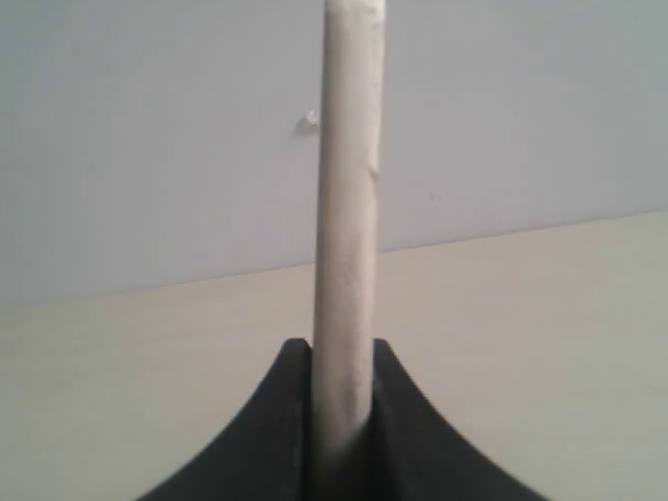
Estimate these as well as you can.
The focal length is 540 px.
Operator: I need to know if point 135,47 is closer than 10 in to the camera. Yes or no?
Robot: no
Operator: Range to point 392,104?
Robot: Looks like 16.8 in.
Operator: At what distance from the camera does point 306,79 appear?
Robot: 17.1 in.
